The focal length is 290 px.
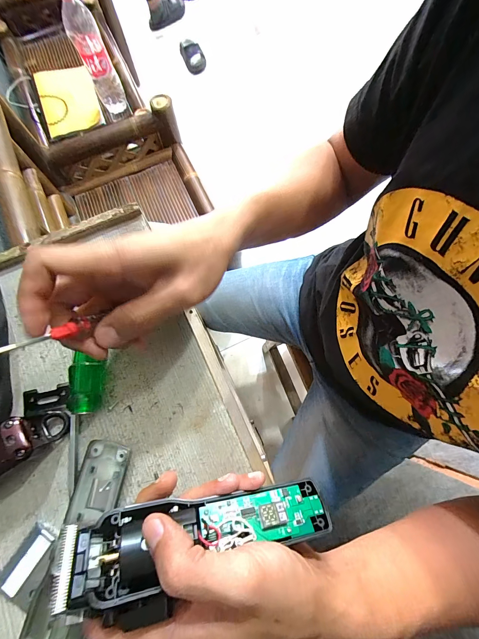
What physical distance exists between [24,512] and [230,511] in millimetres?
168

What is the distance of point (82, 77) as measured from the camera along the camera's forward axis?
2.823 ft

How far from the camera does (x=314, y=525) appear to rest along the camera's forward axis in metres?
0.193

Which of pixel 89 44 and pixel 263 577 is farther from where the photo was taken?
pixel 89 44

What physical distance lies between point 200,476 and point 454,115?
333 millimetres

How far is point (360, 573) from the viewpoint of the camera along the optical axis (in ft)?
0.645

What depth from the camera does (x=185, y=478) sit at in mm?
231

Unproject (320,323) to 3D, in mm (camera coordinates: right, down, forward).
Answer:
(128, 6, 451)

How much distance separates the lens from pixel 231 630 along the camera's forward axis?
145 millimetres

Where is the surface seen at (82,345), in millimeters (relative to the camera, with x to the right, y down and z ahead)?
(-107, 18, 195)

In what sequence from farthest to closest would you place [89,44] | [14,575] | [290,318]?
[89,44] > [290,318] > [14,575]

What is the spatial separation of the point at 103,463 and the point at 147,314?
0.435 ft

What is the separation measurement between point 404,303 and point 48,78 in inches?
45.75

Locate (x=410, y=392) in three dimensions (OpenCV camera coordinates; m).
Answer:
(0.174, 0.074, 0.289)

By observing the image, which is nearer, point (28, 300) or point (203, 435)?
point (28, 300)

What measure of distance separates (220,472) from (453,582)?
0.623 feet

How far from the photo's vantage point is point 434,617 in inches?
7.48

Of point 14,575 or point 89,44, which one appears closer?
point 14,575

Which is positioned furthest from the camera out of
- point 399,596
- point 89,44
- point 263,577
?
point 89,44

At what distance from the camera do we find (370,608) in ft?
0.574

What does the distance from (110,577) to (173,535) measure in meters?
0.049

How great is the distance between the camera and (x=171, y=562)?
14.4cm

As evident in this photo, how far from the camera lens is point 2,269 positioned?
271 mm
